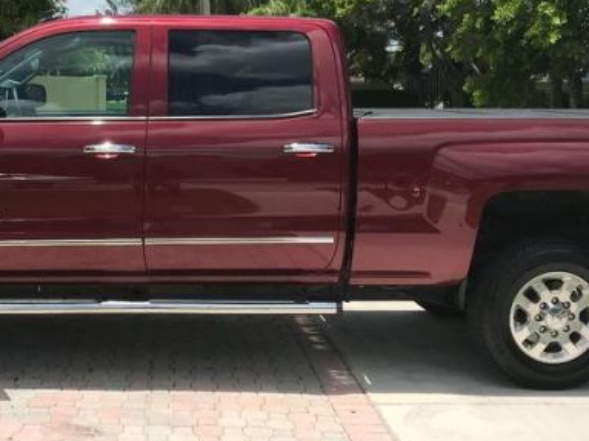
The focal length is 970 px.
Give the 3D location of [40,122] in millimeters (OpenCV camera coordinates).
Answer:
(-1392, -540, 5212)

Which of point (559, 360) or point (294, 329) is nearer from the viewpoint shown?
point (559, 360)

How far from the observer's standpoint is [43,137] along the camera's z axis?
204 inches

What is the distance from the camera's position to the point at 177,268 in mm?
5401

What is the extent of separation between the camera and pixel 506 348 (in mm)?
5591

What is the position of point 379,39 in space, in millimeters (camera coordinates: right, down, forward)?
(3494, -7565, 40650)

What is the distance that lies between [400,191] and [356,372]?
1.23 m

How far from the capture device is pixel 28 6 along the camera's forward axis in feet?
62.3

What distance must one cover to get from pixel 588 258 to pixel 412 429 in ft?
4.82

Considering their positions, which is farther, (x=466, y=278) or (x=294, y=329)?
(x=294, y=329)

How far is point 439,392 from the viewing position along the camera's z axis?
559 centimetres

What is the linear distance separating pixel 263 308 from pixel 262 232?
1.38 ft

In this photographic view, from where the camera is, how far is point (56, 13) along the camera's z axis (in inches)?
800

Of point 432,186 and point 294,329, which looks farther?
point 294,329

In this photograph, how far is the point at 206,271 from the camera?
5.43m

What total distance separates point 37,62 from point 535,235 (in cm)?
304

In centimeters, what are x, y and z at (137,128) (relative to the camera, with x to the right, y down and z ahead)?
(-86, -50, 524)

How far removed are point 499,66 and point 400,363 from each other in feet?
74.3

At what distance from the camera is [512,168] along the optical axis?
5.39m

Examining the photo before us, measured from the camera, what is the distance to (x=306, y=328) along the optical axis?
22.5 feet

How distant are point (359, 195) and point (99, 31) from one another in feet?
5.66
